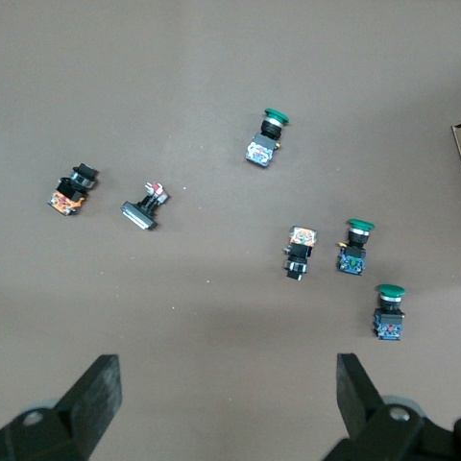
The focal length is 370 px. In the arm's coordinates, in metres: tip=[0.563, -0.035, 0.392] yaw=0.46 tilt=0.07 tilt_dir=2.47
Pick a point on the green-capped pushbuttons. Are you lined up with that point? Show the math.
Green-capped pushbuttons: at (359, 246)
Going straight down, the gripper lands at: (251, 257)
Gap right in the picture ≈ 0.159 m
Gap up in the picture ≈ 0.017 m
Picture right, in the arm's axes = (cos(yaw), sin(yaw)) = (cos(0.46), sin(0.46)) = (0.896, 0.444)
Picture up, in the arm's axes = (-sin(yaw), cos(yaw)) = (-0.444, 0.896)
Move = gap right × picture right + gap up × picture up = 0.159 × (0.896, 0.444) + 0.017 × (-0.444, 0.896) = (0.135, 0.086) m
New position = tip + move = (0.563, -0.035) + (0.135, 0.086) = (0.698, 0.051) m
Distance to move = √(0.135² + 0.086²) = 0.160 m
Lined up (within 0.02 m)? 0.160 ≥ 0.02, so no
